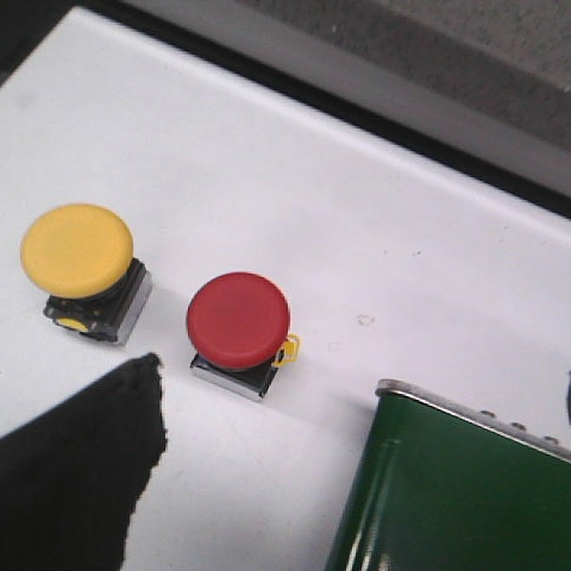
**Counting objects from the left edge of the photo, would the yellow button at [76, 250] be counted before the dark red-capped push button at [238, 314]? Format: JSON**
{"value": "yes"}

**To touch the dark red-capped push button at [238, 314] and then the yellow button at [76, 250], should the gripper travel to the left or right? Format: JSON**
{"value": "left"}

